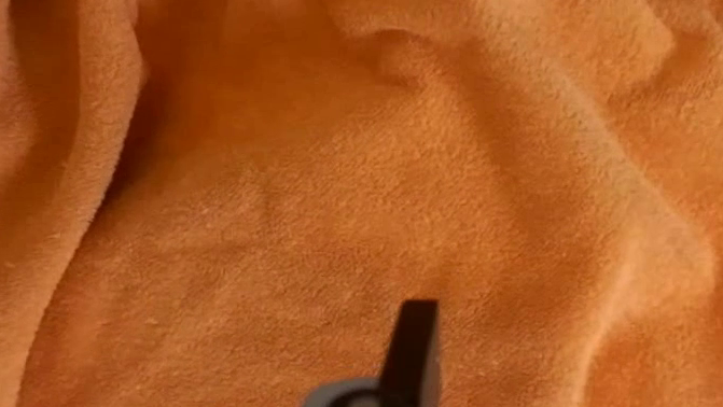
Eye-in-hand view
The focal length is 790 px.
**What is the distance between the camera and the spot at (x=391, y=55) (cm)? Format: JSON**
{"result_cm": 32.9}

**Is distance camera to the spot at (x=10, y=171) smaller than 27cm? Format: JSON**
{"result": false}

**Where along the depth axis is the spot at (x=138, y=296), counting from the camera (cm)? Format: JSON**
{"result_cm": 34.6}

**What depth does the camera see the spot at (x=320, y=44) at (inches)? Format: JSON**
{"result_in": 13.8}

